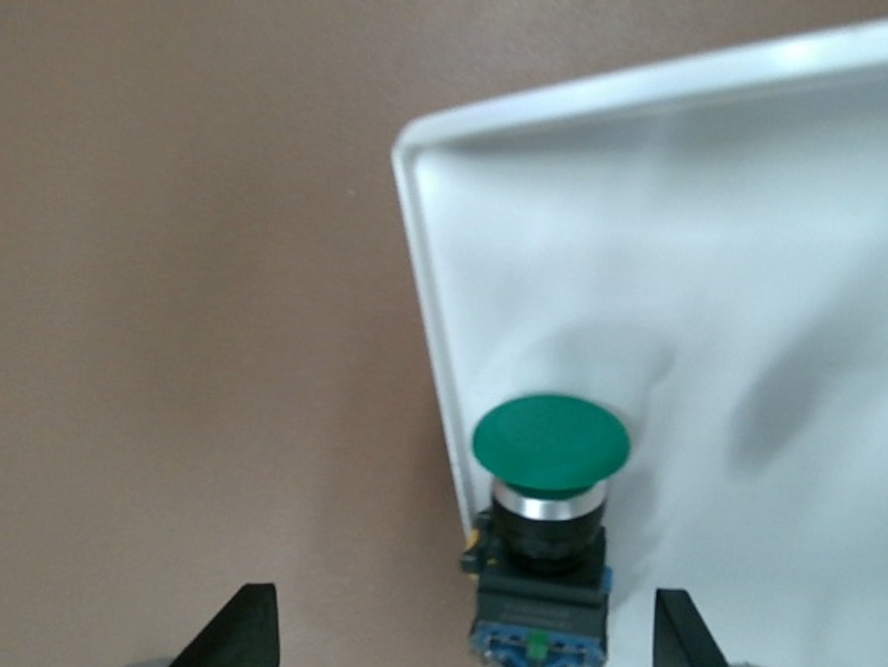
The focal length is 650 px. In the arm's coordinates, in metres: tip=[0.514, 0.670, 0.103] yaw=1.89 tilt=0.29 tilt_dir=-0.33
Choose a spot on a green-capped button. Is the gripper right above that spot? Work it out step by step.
Green-capped button: pixel (552, 446)
Where the gripper would land: (506, 498)
Offset right in the image ~ 0.014 m
Offset up in the image ~ 0.016 m
Image right, in the arm's axes = (cos(yaw), sin(yaw)) = (cos(1.89), sin(1.89)) = (-0.314, 0.949)
Image up, in the arm's axes = (-sin(yaw), cos(yaw)) = (-0.949, -0.314)
Move = offset right * image right + offset up * image up = 0.014 * (-0.314, 0.949) + 0.016 * (-0.949, -0.314) = (-0.020, 0.008) m
Goal = tip + move = (0.514, 0.670) + (-0.020, 0.008) = (0.494, 0.678) m
Length of the move = sqrt((-0.020)**2 + 0.008**2) = 0.022 m
Lined up (within 0.02 m)? 0.022 >= 0.02, so no
